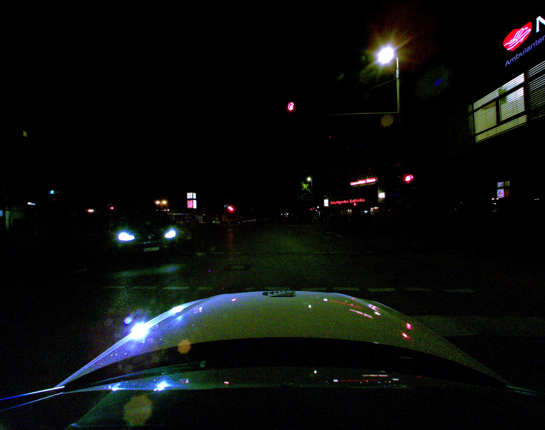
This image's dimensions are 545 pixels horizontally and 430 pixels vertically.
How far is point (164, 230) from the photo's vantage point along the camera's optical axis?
814 cm

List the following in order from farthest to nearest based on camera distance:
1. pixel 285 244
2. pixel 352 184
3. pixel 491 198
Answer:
pixel 352 184 > pixel 491 198 > pixel 285 244

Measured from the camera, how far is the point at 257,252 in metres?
8.55

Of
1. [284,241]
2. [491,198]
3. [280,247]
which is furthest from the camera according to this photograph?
[491,198]

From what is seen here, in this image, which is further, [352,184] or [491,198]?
[352,184]

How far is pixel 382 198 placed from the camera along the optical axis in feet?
109

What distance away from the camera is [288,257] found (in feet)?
23.9

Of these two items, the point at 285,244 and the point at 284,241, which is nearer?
the point at 285,244

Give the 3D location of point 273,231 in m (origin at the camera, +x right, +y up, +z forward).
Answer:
(-0.25, -1.75, 21.02)

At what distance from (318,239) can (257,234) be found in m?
5.66

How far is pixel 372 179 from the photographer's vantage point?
33389mm

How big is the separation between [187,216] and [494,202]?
190 ft

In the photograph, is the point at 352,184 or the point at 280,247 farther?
the point at 352,184

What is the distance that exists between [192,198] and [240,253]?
2468 centimetres

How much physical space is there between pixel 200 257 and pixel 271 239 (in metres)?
5.93

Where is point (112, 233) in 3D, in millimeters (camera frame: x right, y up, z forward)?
(-17594, -2106, 21944)

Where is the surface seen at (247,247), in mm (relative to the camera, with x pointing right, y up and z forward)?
(-1408, -1612, 9977)

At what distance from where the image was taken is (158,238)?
25.8 feet

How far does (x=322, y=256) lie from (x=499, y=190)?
1458 cm

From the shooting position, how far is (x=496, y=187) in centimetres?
1348

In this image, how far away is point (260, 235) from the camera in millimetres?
15873

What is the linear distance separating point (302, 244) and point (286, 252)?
8.37ft

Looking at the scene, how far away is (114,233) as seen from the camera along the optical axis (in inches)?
865
